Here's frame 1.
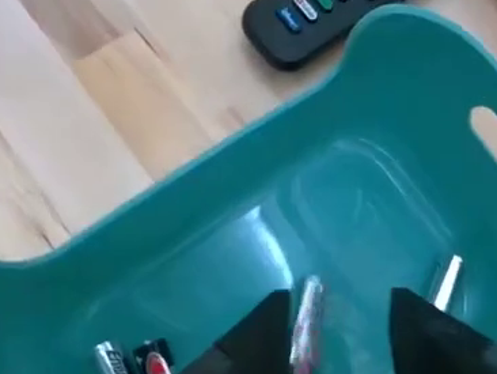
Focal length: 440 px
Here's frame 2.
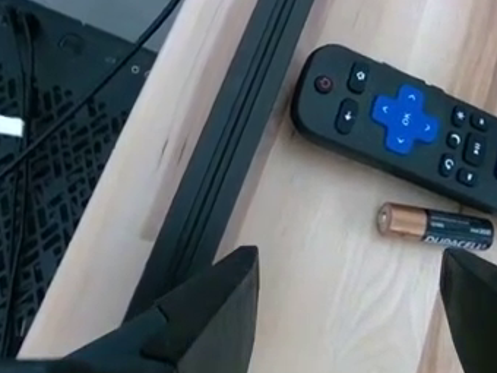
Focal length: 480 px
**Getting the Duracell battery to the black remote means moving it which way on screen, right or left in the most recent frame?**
Left

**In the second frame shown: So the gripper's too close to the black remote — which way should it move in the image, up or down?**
Down

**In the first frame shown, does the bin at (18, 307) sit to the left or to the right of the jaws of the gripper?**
Left

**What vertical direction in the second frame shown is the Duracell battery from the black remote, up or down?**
Down

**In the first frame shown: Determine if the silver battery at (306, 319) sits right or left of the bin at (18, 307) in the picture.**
Right

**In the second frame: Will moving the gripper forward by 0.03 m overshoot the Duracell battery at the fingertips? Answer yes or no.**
No

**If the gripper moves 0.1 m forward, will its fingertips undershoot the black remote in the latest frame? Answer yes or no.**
No

